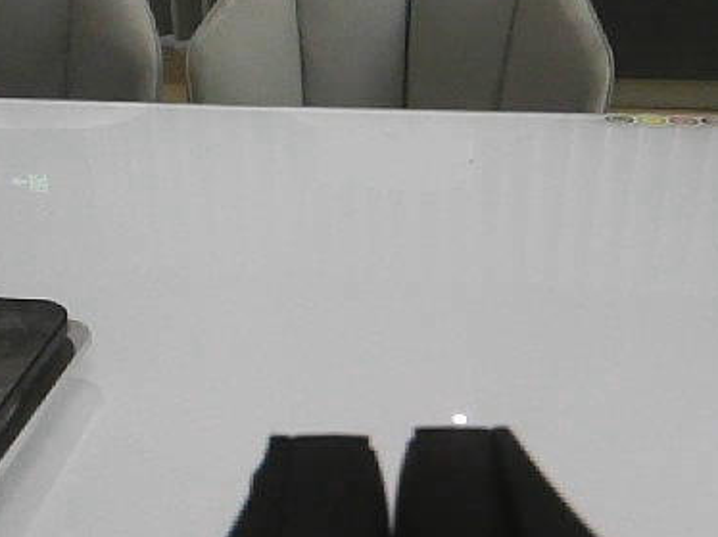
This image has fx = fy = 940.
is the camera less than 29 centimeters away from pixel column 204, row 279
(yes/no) no
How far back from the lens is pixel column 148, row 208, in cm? approximately 67 centimeters
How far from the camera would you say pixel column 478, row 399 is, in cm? approximately 46 centimeters
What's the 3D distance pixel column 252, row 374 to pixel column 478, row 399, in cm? approximately 11 centimeters
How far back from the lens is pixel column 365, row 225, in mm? approximately 643 millimeters
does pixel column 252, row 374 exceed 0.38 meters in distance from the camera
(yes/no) yes
